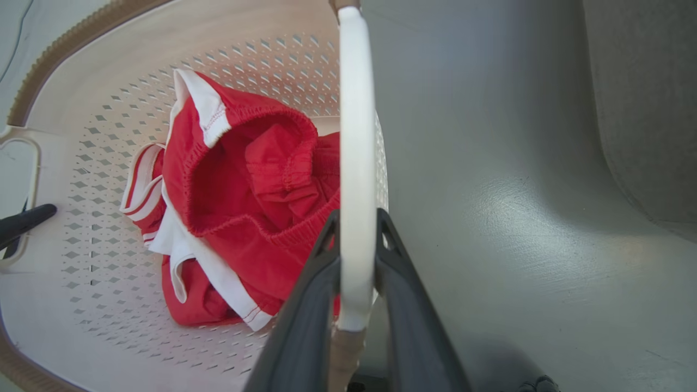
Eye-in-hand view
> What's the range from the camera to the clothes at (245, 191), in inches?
7.9in
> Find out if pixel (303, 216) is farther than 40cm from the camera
no
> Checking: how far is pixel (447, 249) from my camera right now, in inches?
9.7in
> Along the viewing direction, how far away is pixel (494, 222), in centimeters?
23.4cm
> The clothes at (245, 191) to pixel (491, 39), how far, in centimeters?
26.4cm
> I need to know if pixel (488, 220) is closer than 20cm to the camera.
no
